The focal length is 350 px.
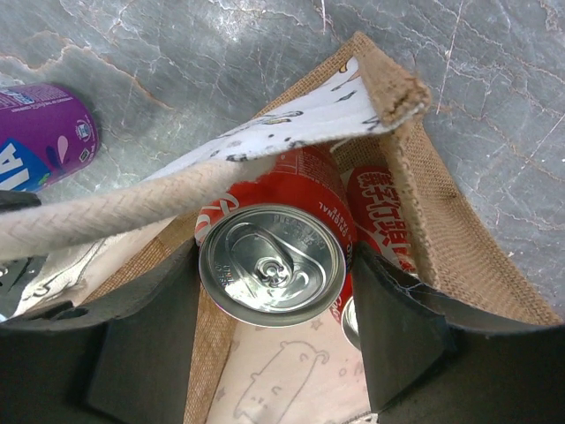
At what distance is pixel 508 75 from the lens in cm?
20.8

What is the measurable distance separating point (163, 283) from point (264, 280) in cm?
4.1

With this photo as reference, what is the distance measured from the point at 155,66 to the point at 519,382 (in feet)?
0.822

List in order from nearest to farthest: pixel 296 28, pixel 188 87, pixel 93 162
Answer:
pixel 296 28 → pixel 188 87 → pixel 93 162

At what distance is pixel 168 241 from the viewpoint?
0.265m

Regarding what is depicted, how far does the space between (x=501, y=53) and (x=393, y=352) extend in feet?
0.662

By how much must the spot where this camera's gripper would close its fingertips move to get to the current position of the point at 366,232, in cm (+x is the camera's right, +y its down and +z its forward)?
(4.0, -0.8, 0.4)

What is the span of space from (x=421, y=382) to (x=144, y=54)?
24.3 cm

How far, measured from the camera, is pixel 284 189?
12.1 centimetres

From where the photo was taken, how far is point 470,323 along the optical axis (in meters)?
0.064

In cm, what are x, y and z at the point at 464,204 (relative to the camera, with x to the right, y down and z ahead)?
(11.9, -0.6, 22.4)

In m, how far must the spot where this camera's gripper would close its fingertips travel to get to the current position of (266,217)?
0.036

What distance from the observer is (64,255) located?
0.133m

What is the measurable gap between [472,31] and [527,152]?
0.088 metres

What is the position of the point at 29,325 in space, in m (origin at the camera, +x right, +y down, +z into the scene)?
(-0.048, 0.021, 0.064)

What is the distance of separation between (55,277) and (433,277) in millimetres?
136

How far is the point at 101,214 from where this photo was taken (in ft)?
0.227

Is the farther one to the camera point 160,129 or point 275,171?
point 160,129

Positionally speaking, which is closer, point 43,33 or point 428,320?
point 428,320

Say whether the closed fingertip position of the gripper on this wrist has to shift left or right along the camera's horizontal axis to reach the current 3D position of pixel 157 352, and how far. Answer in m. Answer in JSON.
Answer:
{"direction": "left", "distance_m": 0.032}

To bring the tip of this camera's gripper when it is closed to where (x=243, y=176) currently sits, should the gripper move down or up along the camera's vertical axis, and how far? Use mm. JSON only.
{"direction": "up", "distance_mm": 26}

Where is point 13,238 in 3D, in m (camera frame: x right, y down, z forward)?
(-0.051, 0.005, 0.065)

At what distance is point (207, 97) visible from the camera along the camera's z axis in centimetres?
23.6

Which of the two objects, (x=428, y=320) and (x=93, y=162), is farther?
(x=93, y=162)

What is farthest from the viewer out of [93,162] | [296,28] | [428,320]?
[93,162]

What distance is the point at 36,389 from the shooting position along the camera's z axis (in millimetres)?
53

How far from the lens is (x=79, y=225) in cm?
6.8
